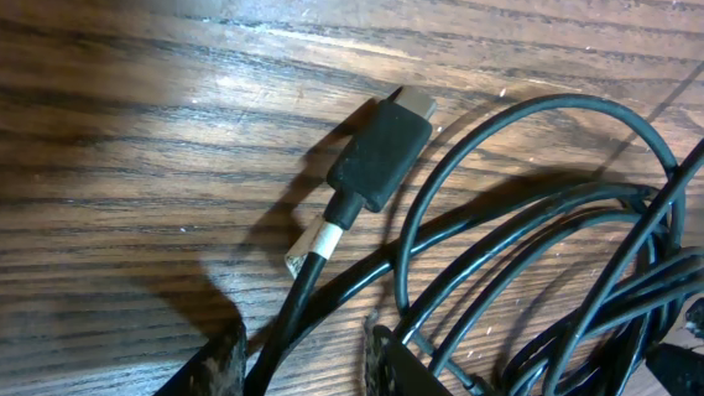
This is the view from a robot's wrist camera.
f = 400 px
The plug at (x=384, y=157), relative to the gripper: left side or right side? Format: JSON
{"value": "right"}

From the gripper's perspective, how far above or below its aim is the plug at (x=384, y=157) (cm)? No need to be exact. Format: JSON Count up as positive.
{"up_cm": 4}

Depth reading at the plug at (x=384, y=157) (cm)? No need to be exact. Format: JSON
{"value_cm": 8}

